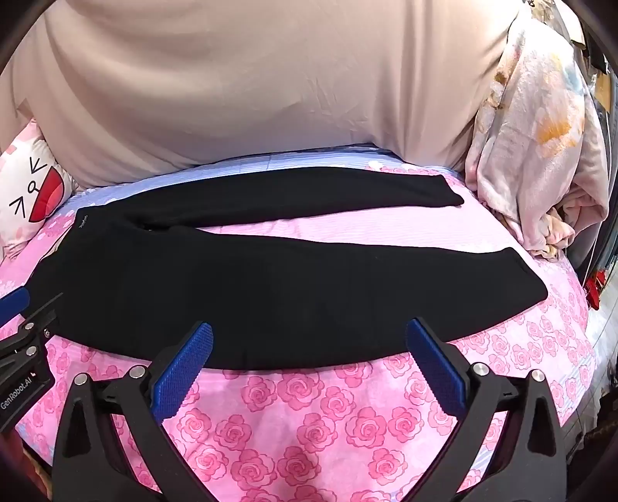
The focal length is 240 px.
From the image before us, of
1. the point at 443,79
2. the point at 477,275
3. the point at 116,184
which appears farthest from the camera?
the point at 116,184

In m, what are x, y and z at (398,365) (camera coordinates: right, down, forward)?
(0.080, 0.101, 0.183)

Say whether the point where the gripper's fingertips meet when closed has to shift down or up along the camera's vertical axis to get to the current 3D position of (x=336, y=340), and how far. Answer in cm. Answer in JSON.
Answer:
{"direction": "down", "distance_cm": 4.3}

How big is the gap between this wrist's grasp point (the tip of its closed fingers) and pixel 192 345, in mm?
65

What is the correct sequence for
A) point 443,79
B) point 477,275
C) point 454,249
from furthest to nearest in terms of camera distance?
1. point 443,79
2. point 454,249
3. point 477,275

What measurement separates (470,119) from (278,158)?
50.6 centimetres

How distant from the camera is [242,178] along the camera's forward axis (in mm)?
433

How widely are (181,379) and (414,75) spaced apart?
601 mm

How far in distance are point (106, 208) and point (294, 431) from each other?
1.833ft

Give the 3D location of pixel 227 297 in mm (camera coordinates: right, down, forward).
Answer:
(-83, 48, 235)

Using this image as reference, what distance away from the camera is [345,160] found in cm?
54.0

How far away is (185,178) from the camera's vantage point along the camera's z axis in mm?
507

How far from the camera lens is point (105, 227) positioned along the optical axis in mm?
301

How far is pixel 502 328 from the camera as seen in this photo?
19.9cm

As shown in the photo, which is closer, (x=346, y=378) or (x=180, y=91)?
(x=346, y=378)

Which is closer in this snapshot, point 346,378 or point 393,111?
point 346,378

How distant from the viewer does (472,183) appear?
0.471 metres

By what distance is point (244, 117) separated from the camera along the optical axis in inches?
16.61

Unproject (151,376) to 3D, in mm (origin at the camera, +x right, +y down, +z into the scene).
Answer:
(-53, 43, 60)

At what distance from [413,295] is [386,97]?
437mm

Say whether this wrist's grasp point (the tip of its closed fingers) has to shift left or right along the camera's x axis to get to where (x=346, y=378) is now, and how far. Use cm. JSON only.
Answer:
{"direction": "right", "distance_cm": 3.1}

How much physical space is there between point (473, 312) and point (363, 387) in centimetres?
15.2

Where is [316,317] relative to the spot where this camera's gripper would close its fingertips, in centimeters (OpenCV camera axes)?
(0.7, 2.6, 9.0)

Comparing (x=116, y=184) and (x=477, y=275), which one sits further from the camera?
(x=116, y=184)

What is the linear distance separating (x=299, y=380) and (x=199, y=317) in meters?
0.116

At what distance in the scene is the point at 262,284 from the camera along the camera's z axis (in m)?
0.249

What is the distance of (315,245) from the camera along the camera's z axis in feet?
0.972
